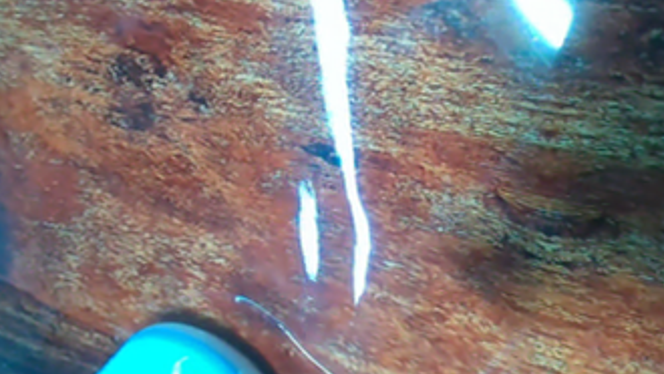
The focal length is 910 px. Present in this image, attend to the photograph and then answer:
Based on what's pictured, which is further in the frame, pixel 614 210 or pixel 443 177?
pixel 443 177

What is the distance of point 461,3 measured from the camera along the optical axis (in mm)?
246

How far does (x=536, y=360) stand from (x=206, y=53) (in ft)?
0.493

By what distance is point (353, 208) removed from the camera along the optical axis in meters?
0.308

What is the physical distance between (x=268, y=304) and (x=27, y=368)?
215 mm

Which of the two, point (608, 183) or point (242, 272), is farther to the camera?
point (242, 272)

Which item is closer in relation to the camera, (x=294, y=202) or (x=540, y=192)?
(x=540, y=192)

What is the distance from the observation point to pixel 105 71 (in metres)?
0.345

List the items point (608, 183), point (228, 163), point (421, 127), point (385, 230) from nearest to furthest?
1. point (608, 183)
2. point (421, 127)
3. point (385, 230)
4. point (228, 163)

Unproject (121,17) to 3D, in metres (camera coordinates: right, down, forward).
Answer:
(-0.075, -0.061, 0.325)

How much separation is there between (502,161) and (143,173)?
0.159m

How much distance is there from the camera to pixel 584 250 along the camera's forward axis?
264 millimetres

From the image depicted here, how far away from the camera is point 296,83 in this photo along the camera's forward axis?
294mm

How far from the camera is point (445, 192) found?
0.282 metres

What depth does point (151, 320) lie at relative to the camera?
0.414 meters

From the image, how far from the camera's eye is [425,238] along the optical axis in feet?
0.970

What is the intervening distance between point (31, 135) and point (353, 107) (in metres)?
0.175

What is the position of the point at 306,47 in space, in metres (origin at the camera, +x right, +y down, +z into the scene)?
(-0.008, -0.044, 0.284)

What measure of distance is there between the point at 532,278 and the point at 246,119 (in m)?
0.111

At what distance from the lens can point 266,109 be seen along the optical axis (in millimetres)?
307

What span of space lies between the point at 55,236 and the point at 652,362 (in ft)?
0.896

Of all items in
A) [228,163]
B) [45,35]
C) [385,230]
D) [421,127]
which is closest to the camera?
[421,127]

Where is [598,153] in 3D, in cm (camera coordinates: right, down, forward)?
(7.2, -0.9, 24.5)
